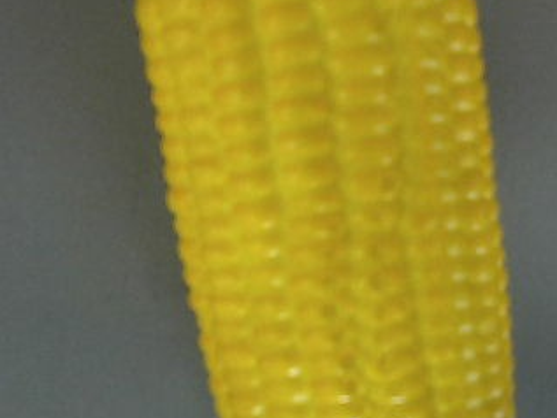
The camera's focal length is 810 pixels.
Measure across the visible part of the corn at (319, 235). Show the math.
Real size ≈ 4.8 cm
Opposite edges: (182, 250), (496, 216)
Apparent size = √((496 − 182)² + (250 − 216)²) = 316 px
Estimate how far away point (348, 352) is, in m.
0.119
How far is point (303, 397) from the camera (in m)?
0.121
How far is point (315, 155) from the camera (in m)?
0.114
